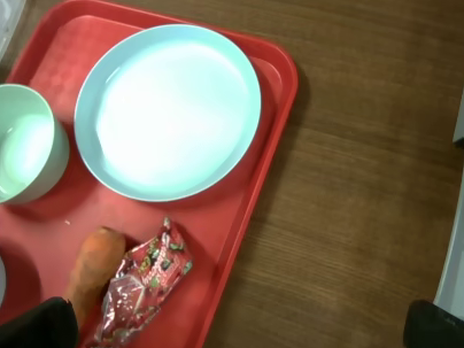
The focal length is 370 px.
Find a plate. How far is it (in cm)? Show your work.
Location: (168, 108)
Endpoints: (99, 180), (234, 45)
Size in the image = sqrt((234 - 99)**2 + (180 - 45)**2) = 191 px
Physical size ~ 18.5 cm
Depth = focal length * physical size / size in the image = 370 * 18.5 / 191 = 35.8 cm
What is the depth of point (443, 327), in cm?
7.7
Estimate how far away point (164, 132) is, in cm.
37.1
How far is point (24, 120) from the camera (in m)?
0.39
